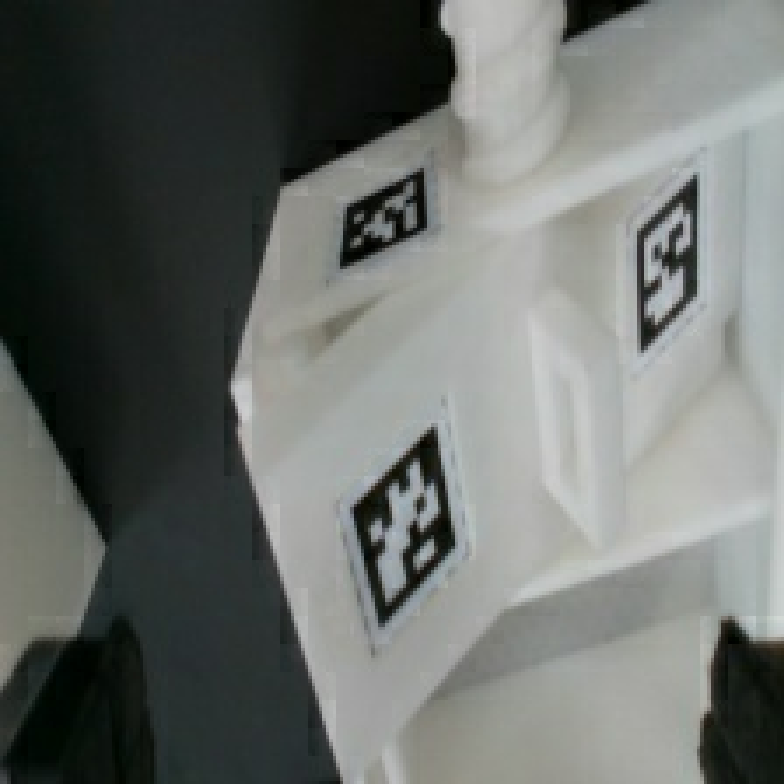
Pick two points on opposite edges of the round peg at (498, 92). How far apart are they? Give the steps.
Actual span ≈ 2.3 cm
Endpoints: (452, 95), (564, 90)
Apparent span = √((564 − 452)² + (95 − 90)²) = 112 px
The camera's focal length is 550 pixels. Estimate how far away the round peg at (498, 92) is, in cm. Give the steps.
Depth = focal length × actual span / apparent span = 550 × 2.3 / 112 = 11.3 cm
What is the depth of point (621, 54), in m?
0.13
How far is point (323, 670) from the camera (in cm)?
11.5
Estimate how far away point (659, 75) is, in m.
0.12
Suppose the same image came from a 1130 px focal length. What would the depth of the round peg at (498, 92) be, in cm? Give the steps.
Depth = focal length × actual span / apparent span = 1130 × 2.3 / 112 = 23.2 cm
